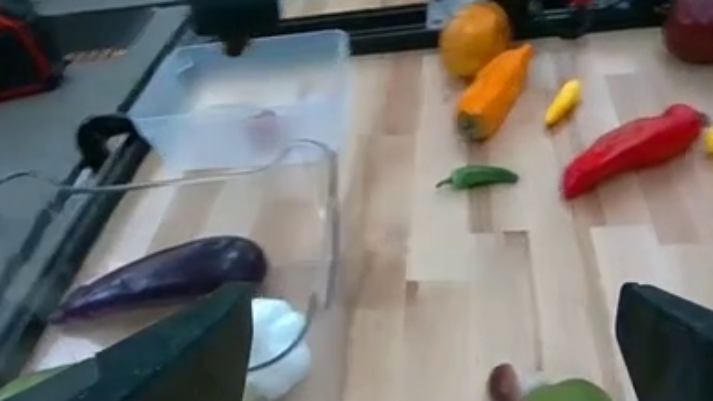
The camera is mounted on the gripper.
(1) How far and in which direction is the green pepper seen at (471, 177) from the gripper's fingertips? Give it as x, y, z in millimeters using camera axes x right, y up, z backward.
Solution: 59, 40, -364
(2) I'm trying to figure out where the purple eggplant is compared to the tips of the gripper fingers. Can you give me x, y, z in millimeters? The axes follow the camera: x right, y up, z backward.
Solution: -147, -27, -300
